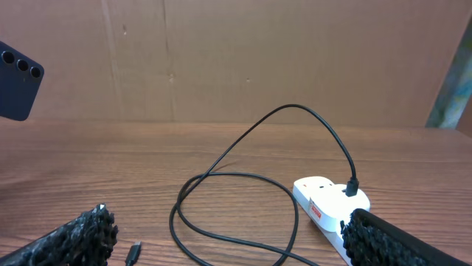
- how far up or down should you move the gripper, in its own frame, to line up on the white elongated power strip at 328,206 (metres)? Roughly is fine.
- For the arm to point straight at the white elongated power strip at 328,206, its up/down shift in the tool frame is 0.13 metres down.
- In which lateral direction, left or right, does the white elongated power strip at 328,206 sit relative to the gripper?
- Relative to my fingers, the white elongated power strip at 328,206 is on my right.
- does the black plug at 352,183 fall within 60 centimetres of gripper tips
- yes
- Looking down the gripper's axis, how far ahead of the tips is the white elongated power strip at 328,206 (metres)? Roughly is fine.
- Depth-wise, along the approach, the white elongated power strip at 328,206 lies in front of the fingers by 0.15 metres.
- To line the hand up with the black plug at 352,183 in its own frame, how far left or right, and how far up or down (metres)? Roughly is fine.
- The alignment correction needed for the black plug at 352,183 in the gripper's own frame is 0.14 metres right and 0.10 metres down.
